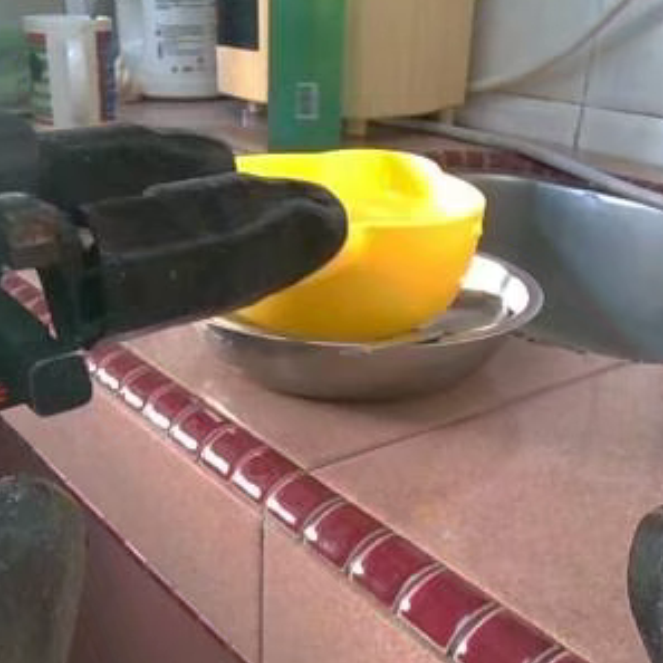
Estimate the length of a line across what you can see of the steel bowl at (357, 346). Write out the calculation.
Real span ≈ 10.8 cm
Opposite edges: (244, 374), (541, 302)
Span in the image = √((541 − 244)² + (374 − 302)²) = 306 px
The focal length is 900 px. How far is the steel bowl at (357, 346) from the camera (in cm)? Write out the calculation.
Depth = focal length × real span ÷ span in the image = 900 × 10.8 ÷ 306 = 31.8 cm
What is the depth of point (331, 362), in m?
0.29
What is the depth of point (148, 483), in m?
0.33
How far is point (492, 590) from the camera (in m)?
0.22
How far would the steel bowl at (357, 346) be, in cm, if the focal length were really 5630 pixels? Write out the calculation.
Depth = focal length × real span ÷ span in the image = 5630 × 10.8 ÷ 306 = 198.7 cm
